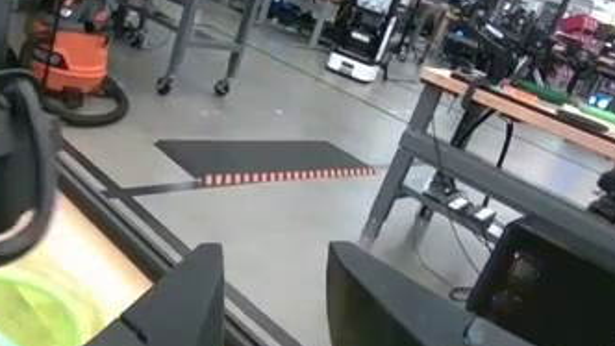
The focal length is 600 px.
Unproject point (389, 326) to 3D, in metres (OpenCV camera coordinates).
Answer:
(0.010, 0.020, 0.079)

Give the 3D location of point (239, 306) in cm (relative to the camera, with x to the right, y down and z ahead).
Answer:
(-23.7, 45.6, 204.8)

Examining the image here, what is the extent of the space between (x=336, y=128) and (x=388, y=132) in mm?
562

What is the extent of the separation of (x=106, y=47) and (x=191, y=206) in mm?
1223

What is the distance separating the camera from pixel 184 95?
4.005m

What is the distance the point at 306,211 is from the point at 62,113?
1.343 m

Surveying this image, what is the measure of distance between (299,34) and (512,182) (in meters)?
4.431

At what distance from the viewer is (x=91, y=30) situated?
3.126 meters

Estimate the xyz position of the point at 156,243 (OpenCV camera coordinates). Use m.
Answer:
(-0.139, 0.065, 0.535)

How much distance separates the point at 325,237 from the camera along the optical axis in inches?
109.80

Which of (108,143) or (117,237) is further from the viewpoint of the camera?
(108,143)

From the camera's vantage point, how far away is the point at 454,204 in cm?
296.4

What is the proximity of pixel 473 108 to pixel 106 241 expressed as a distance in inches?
102.75

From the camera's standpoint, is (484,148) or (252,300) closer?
(252,300)

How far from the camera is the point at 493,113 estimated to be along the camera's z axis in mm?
2966

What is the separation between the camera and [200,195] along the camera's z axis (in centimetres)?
273.1

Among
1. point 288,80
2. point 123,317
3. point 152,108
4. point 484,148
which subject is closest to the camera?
point 123,317

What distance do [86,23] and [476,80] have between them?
199.3cm

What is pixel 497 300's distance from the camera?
92.90 inches

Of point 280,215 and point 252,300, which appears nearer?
point 252,300

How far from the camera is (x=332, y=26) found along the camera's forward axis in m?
6.369

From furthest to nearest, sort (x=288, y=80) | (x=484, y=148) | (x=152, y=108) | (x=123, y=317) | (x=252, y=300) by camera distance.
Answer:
(x=288, y=80), (x=152, y=108), (x=484, y=148), (x=252, y=300), (x=123, y=317)

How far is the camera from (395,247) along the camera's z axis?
2952mm
